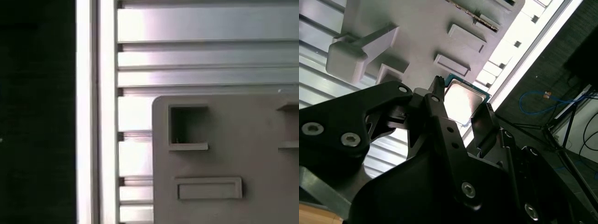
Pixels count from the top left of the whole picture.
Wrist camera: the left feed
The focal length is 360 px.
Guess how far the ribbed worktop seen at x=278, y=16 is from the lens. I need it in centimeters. 31.8 centimeters.
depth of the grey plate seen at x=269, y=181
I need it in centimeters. 29.9 centimeters.
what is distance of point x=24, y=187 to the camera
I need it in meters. 1.229 meters.
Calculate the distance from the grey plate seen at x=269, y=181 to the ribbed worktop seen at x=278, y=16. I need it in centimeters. 14.9 centimeters.
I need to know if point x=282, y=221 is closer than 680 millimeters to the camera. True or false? True.
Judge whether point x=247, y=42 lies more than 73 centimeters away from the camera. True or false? False.
